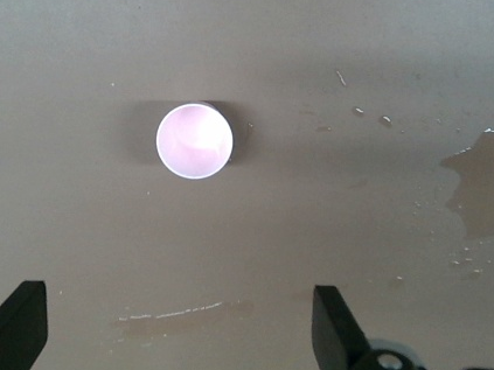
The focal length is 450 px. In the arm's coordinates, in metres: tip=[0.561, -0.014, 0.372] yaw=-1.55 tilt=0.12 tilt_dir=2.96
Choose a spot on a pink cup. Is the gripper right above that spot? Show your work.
Pink cup: pixel (194, 134)
Going straight down, the gripper lands at: (207, 128)
Offset right in the picture ~ -0.016 m
Offset up in the picture ~ -0.008 m
Picture right, in the arm's axes = (cos(yaw), sin(yaw)) = (cos(-1.55), sin(-1.55)) = (0.021, -1.000)
Picture up, in the arm's axes = (-sin(yaw), cos(yaw)) = (1.000, 0.021)
Move = offset right * picture right + offset up * picture up = -0.016 * (0.021, -1.000) + (-0.008) * (1.000, 0.021) = (-0.008, 0.016) m
Target = tip + move = (0.561, -0.014) + (-0.008, 0.016) = (0.553, 0.002) m
Distance to move = sqrt((-0.008)**2 + 0.016**2) = 0.018 m
Lined up (within 0.02 m)? 0.018 < 0.02, so yes
